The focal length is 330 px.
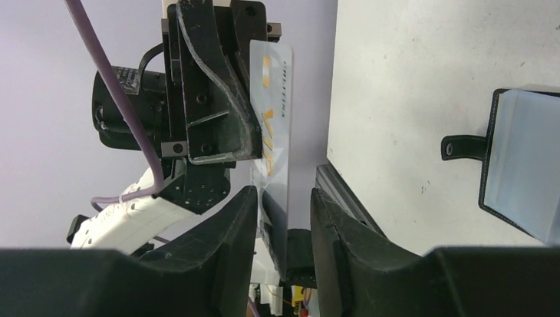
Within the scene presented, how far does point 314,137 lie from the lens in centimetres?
78.7

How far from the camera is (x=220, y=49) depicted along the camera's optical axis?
18.2 centimetres

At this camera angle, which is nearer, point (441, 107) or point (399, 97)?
point (441, 107)

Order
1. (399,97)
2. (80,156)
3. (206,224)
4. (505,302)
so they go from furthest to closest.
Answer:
(80,156) → (399,97) → (206,224) → (505,302)

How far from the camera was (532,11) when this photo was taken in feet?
0.754

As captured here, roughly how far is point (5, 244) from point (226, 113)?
2.773ft

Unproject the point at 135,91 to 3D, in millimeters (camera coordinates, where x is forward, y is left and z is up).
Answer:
(262, 113, 52)

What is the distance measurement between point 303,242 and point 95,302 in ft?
1.678

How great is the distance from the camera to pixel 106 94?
0.846ft

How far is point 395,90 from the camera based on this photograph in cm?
43.2

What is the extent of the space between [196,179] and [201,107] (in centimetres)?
13.3

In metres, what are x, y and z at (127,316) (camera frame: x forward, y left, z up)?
(0.035, 0.016, -0.016)

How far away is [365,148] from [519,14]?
1.035 feet

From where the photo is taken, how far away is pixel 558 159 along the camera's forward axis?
20.8 cm

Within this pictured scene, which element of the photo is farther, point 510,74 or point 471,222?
point 471,222

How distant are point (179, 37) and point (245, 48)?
0.041m

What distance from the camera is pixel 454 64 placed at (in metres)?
0.315

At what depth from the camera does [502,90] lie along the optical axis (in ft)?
0.846

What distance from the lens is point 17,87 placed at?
2.117ft

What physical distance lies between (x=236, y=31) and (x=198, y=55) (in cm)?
3.1

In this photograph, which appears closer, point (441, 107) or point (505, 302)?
point (505, 302)

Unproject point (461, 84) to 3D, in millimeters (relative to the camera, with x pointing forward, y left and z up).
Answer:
(307, -172, 70)

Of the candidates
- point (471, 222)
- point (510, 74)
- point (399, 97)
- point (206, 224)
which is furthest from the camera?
point (399, 97)
